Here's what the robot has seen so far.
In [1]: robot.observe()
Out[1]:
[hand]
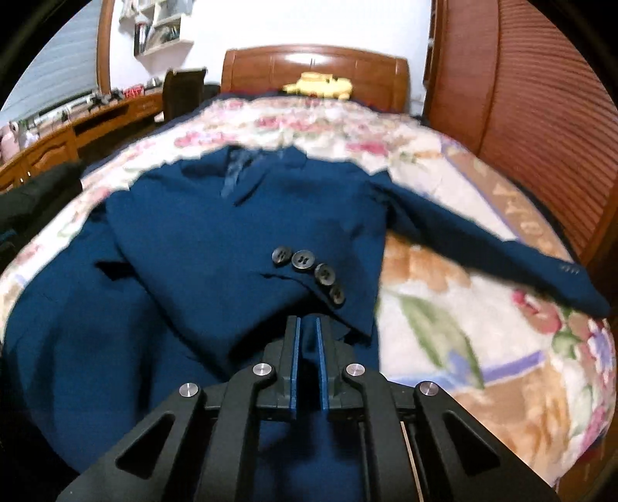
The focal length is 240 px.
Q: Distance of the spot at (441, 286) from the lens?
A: The depth is 212mm.
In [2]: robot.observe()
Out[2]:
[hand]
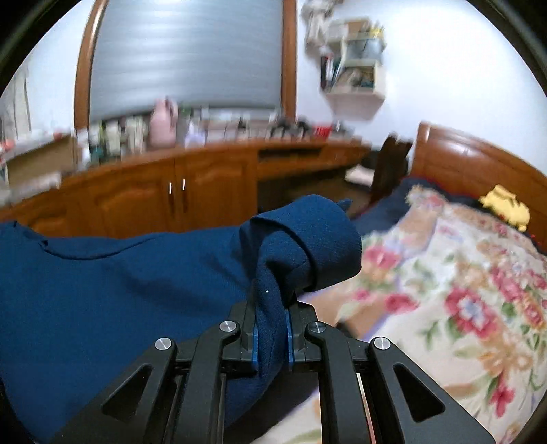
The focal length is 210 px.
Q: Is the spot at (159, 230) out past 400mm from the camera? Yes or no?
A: Yes
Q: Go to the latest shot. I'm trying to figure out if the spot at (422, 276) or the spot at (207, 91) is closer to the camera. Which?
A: It looks like the spot at (422, 276) is nearer.
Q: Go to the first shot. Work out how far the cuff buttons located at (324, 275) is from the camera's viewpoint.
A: Depth: 158mm.
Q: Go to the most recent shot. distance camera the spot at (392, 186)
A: 1168mm.
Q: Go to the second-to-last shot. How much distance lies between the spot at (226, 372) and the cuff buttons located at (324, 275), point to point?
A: About 89mm apart.
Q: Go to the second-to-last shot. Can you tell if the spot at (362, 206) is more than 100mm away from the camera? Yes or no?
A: Yes
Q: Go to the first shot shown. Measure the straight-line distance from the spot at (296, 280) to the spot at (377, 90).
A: Around 1756mm, point to point.
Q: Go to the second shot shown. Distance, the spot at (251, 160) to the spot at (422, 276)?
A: 830mm or so.
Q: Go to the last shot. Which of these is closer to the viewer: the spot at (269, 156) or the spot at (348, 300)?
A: The spot at (348, 300), it seems.
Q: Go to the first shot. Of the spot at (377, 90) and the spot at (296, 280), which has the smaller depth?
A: The spot at (296, 280) is the nearer one.
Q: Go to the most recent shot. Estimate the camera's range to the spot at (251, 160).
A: Somewhere near 942mm.
